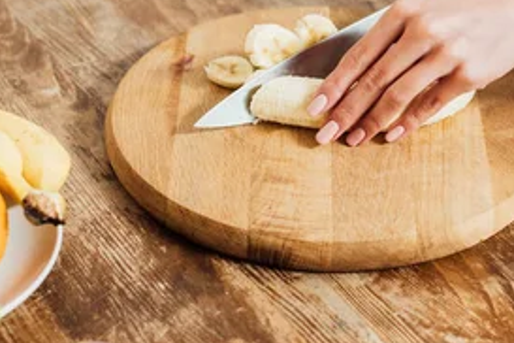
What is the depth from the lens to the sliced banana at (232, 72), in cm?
123.9
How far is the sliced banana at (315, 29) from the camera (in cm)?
130.6
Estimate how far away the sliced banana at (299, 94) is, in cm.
116.8
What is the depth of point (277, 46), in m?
1.270
